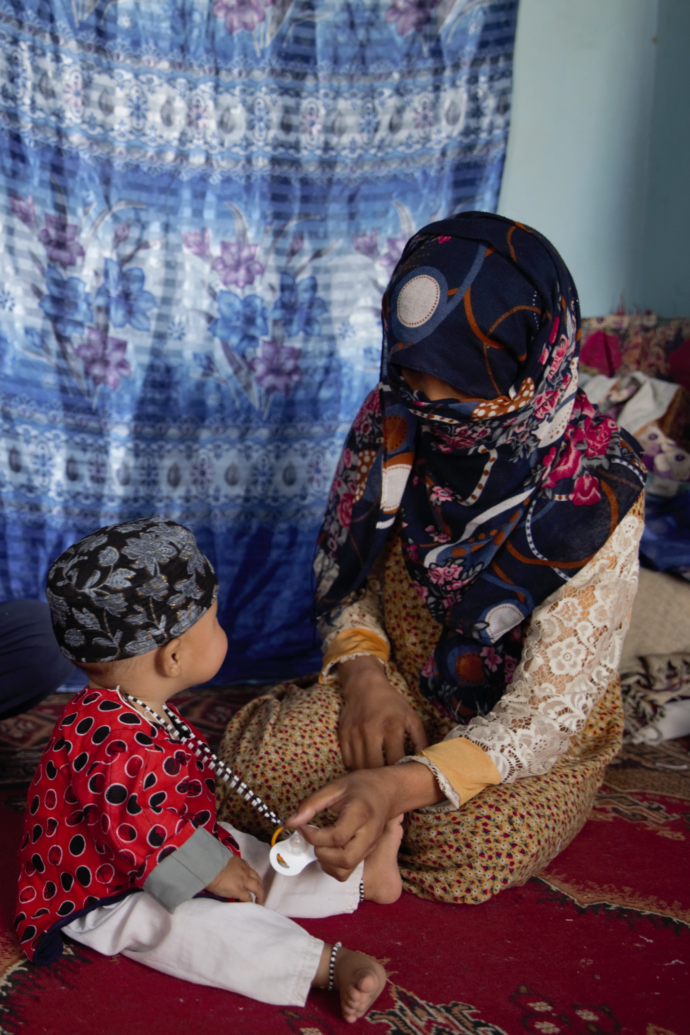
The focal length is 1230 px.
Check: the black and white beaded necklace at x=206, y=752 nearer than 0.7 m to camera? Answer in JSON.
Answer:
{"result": false}
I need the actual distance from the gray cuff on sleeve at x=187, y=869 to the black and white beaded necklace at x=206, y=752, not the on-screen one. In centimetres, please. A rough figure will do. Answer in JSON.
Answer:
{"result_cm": 13}
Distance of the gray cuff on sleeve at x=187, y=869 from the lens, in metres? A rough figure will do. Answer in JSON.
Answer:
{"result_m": 1.11}
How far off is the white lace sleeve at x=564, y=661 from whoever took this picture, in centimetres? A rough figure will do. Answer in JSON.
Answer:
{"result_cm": 130}
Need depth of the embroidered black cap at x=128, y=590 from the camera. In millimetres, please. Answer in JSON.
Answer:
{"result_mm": 1148}
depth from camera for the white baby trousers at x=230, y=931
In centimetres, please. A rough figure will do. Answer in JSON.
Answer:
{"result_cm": 112}
